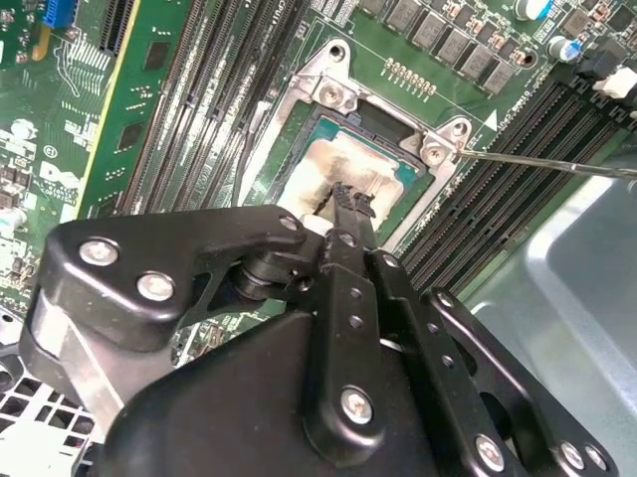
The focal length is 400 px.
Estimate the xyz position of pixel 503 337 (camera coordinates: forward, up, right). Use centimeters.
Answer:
(17.5, -4.5, 8.3)

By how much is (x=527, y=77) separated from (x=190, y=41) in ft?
0.398

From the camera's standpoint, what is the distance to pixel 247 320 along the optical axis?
210mm

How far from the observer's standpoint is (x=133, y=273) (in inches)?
2.69

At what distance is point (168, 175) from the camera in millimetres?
160

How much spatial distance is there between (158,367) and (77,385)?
0.047 ft

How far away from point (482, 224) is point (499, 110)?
1.99 inches

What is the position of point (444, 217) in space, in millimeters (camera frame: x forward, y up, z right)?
(169, 8, 55)

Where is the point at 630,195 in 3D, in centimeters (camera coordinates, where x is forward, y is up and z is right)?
(15.3, 1.6, 12.3)

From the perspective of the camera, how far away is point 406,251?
0.605 ft

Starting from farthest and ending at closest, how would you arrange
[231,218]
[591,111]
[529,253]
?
[529,253], [591,111], [231,218]

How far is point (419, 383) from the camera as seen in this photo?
81 millimetres

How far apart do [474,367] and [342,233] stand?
0.174 feet

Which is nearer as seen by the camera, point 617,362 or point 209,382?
point 209,382

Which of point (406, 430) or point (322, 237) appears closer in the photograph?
point (406, 430)

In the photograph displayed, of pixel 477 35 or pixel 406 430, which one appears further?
pixel 477 35

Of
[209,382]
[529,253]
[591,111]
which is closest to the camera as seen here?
[209,382]

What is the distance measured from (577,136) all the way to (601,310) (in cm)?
6.7

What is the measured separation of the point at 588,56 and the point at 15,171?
222mm

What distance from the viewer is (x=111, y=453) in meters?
0.048

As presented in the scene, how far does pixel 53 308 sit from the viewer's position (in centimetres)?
6.6

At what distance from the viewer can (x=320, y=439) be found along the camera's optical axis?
0.058 metres

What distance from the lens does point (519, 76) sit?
0.144m
